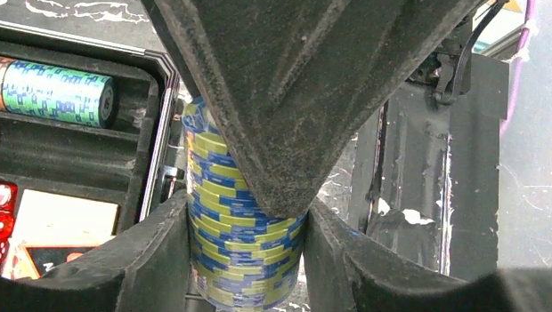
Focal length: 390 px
**Question:** For this image, is the camera closer to the spot at pixel 336,250 or not, when compared with the spot at pixel 255,256?
**Answer:** yes

**Question:** What distance is there between the spot at pixel 255,256 and the spot at pixel 326,24? A rough figure will do.
**Answer:** Around 0.07 m, point to point.

**Question:** Find the distance between the spot at pixel 509,185 and the spot at pixel 65,276. A rough figure will do.
**Answer:** About 0.41 m apart.

**Question:** Check whether the distance from the camera to the spot at pixel 509,185 is below 0.8 m.
**Answer:** yes

